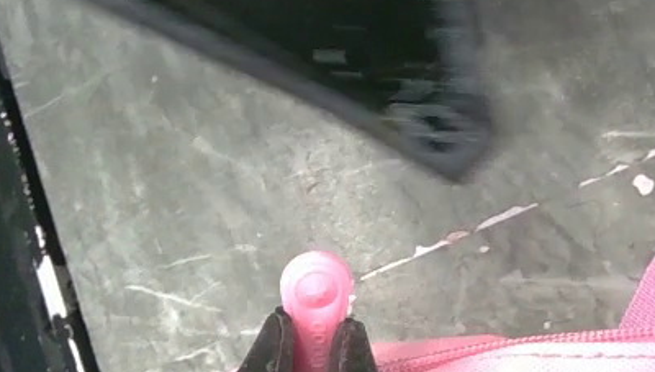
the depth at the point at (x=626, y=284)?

9.7 in

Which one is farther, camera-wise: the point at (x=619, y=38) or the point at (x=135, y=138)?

the point at (x=135, y=138)

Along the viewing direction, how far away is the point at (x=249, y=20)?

4.4 in

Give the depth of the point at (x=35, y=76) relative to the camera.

14.6 in

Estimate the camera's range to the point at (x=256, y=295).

12.1 in

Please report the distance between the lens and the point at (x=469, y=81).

4.5 in

